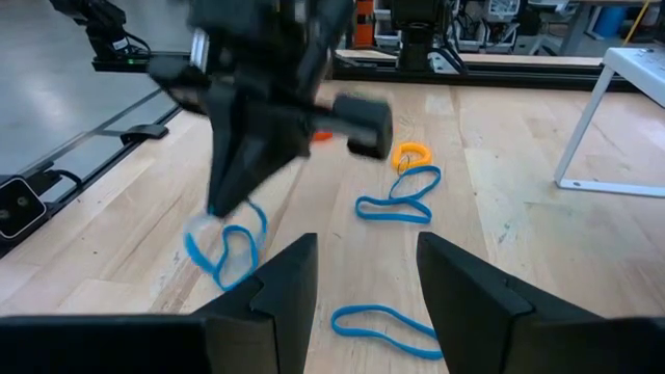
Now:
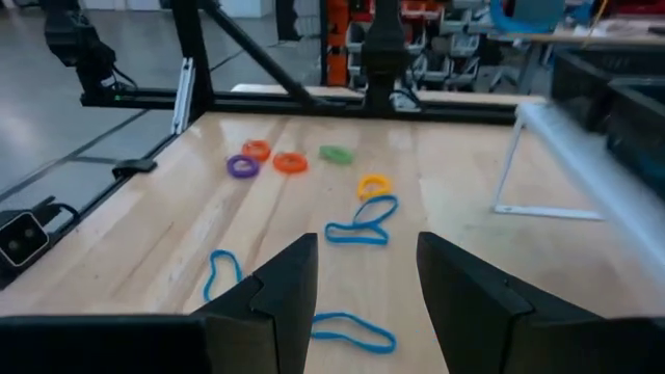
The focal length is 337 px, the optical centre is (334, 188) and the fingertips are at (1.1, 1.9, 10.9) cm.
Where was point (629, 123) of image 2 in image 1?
out of view
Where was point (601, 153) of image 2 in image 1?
out of view
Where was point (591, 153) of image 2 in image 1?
out of view
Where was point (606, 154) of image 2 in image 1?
out of view
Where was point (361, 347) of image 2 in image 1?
[401, 349]
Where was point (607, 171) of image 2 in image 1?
out of view
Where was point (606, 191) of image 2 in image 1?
out of view
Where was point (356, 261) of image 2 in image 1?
[394, 241]
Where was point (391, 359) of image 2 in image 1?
[439, 365]
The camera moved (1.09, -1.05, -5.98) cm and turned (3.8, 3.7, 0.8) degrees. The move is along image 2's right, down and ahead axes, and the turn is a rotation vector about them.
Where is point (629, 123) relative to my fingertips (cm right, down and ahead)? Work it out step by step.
Match in image 1: out of view, so can't triangulate
Estimated depth ≈ 23.1 cm
Right of the camera ≈ 20.5 cm
Down from the camera ≈ -4.6 cm
From the fingertips = (right, down, depth) - fingertips = (20.5, -4.6, 23.1) - (1.1, 1.9, 10.9) = (19.4, -6.5, 12.2) cm
Between the fingers? no
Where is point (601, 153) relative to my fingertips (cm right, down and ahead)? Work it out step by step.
Match in image 1: out of view, so can't triangulate
Estimated depth ≈ 26.3 cm
Right of the camera ≈ 21.1 cm
Down from the camera ≈ -2.8 cm
From the fingertips = (right, down, depth) - fingertips = (21.1, -2.8, 26.3) - (1.1, 1.9, 10.9) = (20.0, -4.7, 15.4) cm
Between the fingers? no
